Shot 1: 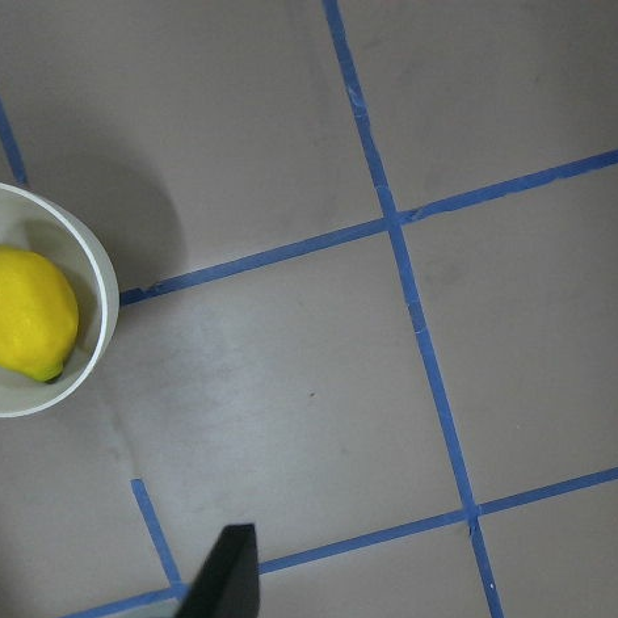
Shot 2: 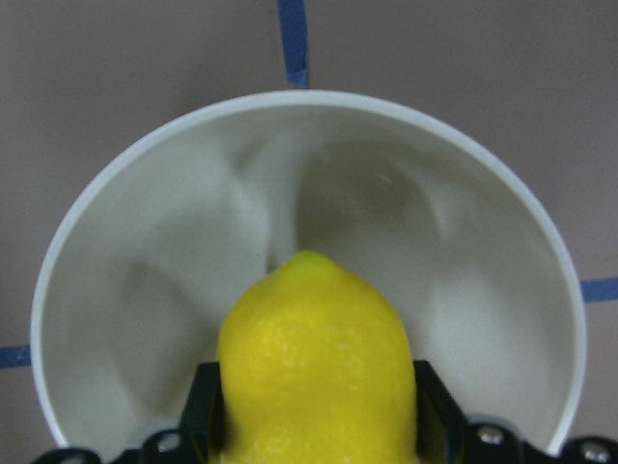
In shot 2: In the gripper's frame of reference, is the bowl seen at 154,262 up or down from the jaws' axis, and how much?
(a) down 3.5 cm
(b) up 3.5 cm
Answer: (b) up 3.5 cm
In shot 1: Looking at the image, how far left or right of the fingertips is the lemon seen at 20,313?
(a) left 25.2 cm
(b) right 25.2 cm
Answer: (a) left 25.2 cm
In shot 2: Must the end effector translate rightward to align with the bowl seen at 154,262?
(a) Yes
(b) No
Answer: (b) No
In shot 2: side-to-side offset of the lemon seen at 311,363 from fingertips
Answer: left 0.2 cm
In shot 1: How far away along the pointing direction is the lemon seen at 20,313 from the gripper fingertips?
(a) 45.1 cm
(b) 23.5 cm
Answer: (b) 23.5 cm
